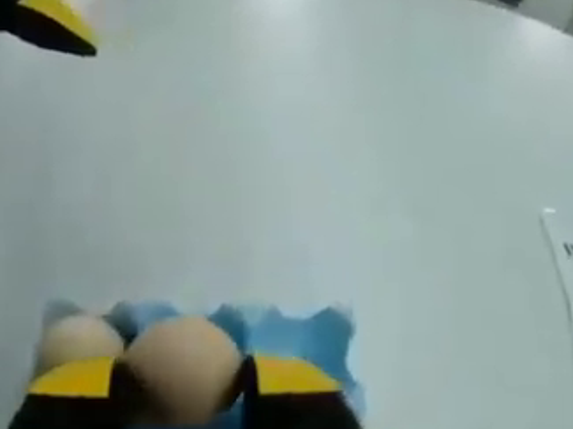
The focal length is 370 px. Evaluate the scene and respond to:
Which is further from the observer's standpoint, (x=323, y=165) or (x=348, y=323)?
(x=323, y=165)

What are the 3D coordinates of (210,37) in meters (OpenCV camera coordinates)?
(-0.071, -0.181, 0.345)

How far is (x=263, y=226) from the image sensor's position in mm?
227

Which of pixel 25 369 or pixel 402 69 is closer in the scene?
pixel 25 369

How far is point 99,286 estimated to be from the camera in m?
0.188

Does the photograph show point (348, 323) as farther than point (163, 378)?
Yes

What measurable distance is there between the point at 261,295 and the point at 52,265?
0.126 meters

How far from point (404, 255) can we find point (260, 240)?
0.094 m

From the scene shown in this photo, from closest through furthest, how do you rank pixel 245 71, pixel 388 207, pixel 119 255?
pixel 119 255 → pixel 388 207 → pixel 245 71

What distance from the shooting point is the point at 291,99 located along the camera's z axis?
29.9 cm

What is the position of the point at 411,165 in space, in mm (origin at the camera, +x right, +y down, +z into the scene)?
(99, -35, 276)

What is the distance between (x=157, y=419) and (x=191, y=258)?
0.411ft

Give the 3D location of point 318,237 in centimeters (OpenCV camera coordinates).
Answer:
(2.0, 1.4, 22.9)

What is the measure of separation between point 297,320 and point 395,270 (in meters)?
0.080

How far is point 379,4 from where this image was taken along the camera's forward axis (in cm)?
44.7

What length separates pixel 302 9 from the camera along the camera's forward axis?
40.4 cm

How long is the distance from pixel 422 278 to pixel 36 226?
0.250 m

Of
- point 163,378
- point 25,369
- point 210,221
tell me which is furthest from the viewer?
point 210,221

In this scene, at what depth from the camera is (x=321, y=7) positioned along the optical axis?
0.415 meters

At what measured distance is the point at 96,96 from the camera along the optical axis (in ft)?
0.908

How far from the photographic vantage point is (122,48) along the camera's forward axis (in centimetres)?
32.2

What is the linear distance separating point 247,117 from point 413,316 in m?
0.187

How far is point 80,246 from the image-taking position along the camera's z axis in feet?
0.654
